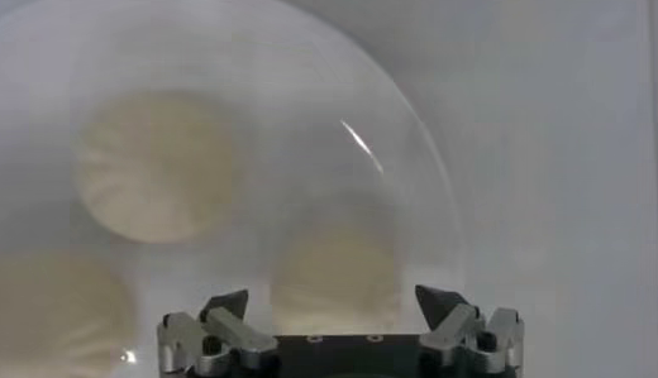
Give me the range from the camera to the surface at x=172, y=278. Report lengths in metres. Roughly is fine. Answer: Roughly 0.23m.
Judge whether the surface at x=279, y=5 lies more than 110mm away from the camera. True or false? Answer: True.
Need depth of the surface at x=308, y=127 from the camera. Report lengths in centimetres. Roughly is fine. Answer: Roughly 25cm.
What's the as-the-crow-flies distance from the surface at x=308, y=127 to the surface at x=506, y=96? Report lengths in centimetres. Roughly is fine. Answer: Roughly 15cm.
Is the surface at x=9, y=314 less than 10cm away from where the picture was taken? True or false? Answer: False.
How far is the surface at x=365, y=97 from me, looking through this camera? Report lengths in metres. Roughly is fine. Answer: Roughly 0.25m.
